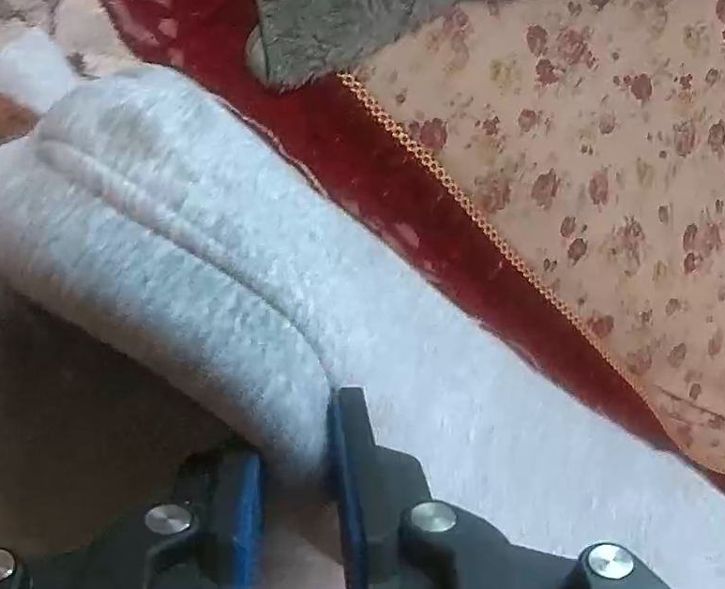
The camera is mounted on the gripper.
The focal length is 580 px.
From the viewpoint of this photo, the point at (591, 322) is 53.9 cm away.
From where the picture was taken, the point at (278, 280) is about 11.7 cm away.
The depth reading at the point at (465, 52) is 44.2 cm.
